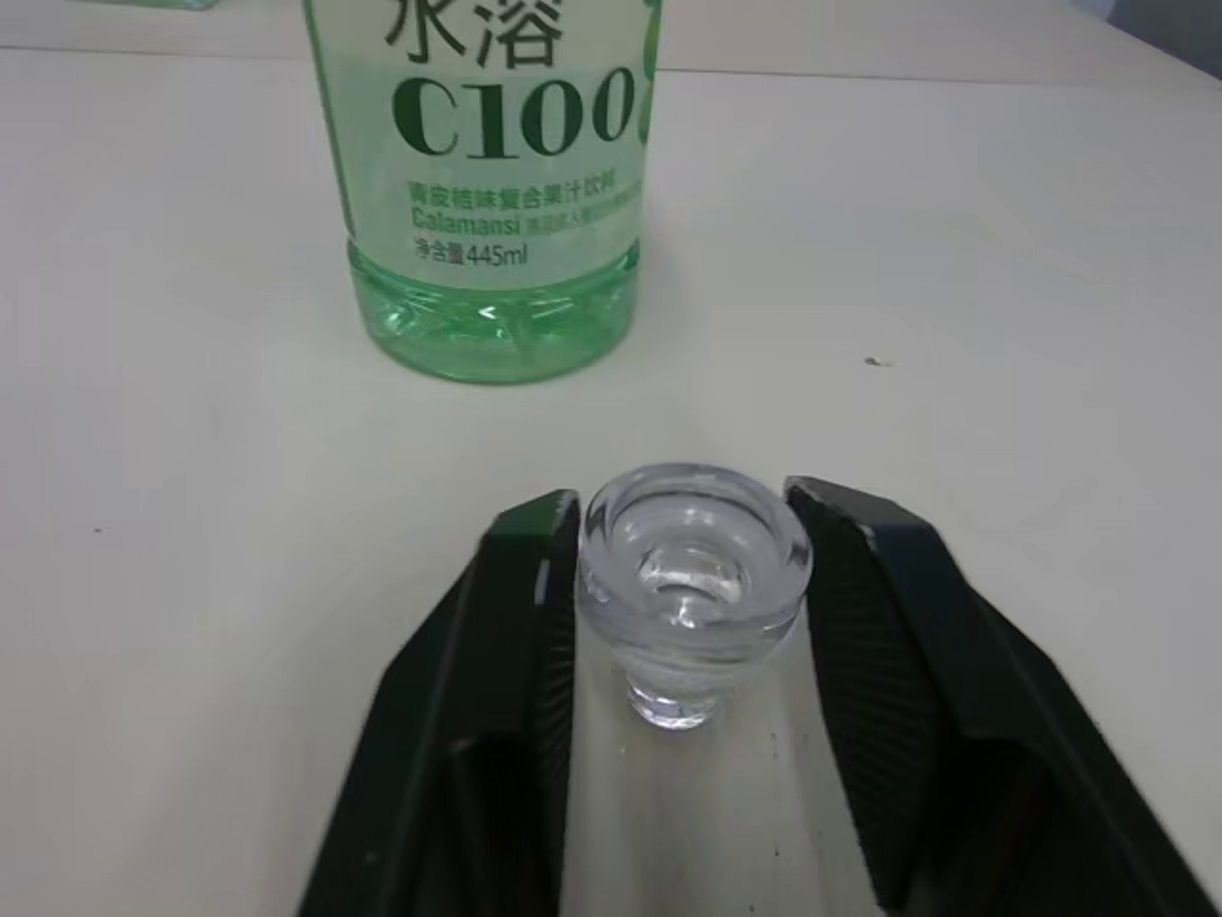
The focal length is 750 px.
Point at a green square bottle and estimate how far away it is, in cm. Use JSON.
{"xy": [489, 119], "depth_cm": 11.9}
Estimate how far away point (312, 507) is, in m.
0.13
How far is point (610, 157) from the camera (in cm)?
13.3
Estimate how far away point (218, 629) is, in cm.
11.2
